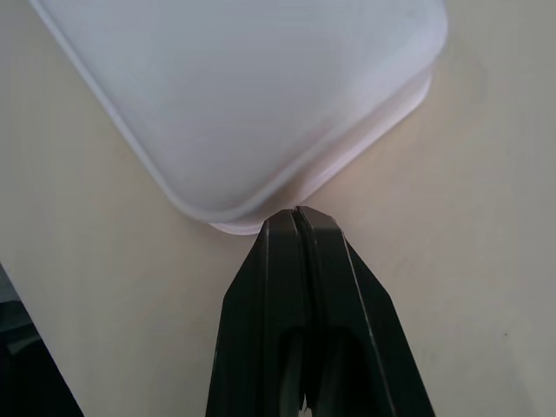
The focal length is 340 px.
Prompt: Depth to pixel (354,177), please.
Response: 4 inches.

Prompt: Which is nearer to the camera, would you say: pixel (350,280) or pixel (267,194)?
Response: Pixel (350,280).

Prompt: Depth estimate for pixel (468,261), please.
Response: 4 inches.

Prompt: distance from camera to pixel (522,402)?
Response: 3 inches.

